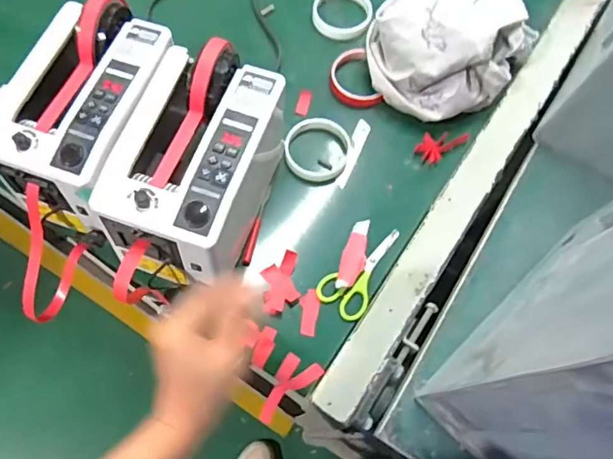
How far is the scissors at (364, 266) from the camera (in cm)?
58.5
